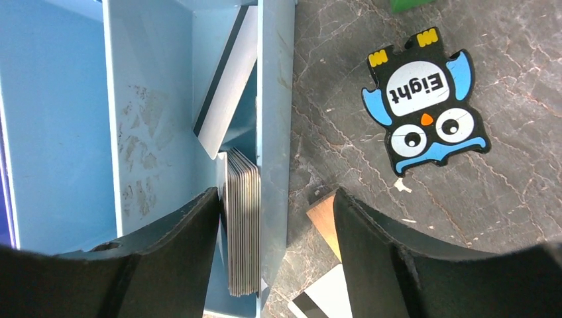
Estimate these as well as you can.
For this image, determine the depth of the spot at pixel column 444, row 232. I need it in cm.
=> 17.1 cm
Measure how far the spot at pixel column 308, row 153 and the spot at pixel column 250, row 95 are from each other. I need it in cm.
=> 5.4 cm
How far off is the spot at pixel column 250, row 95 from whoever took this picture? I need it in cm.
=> 18.7 cm
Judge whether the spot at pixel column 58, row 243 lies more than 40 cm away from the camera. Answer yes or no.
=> no
